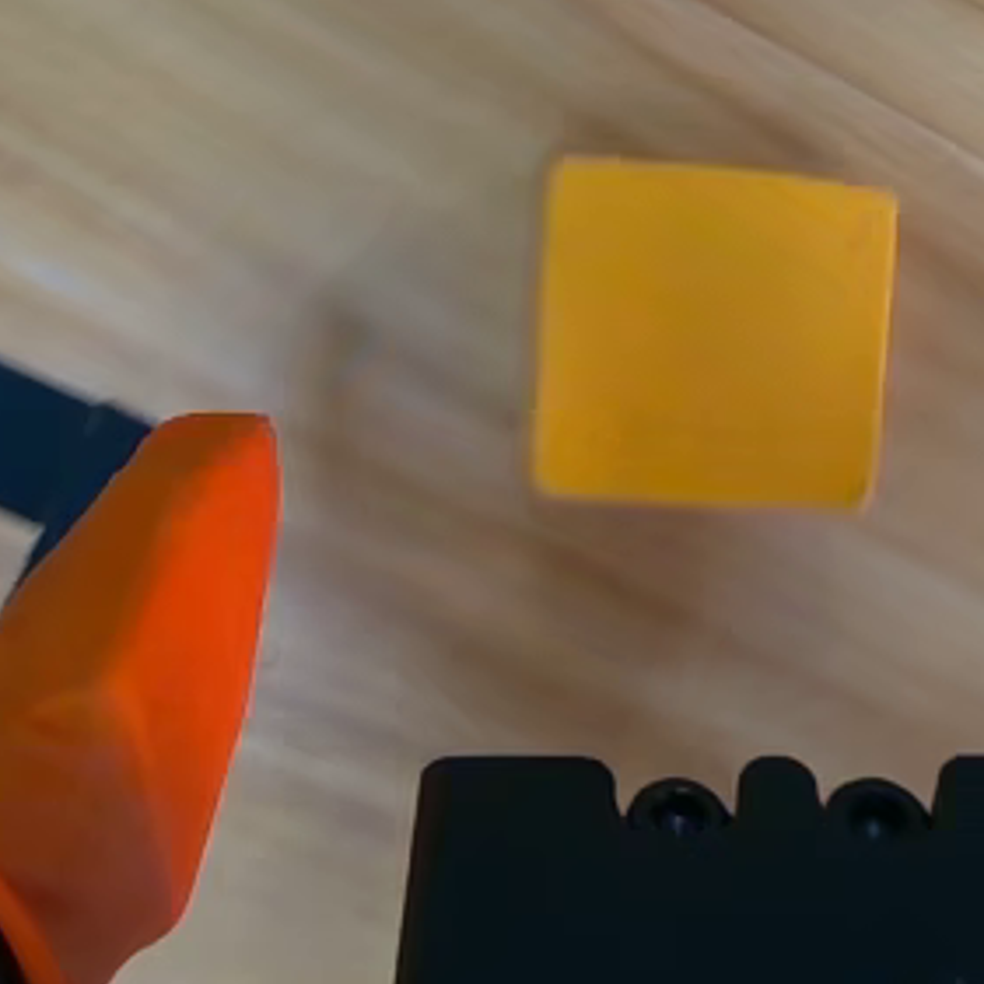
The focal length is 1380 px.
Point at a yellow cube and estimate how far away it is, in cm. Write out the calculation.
Pixel: (716, 299)
Edges: (541, 325), (883, 349)
Apparent size = √((883 − 541)² + (349 − 325)²) = 343 px
True size ≈ 4.0 cm
Depth = focal length × true size / apparent size = 1380 × 4.0 / 343 = 16.1 cm
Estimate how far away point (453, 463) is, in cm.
19.5
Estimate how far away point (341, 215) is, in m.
0.189
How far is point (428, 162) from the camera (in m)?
0.190
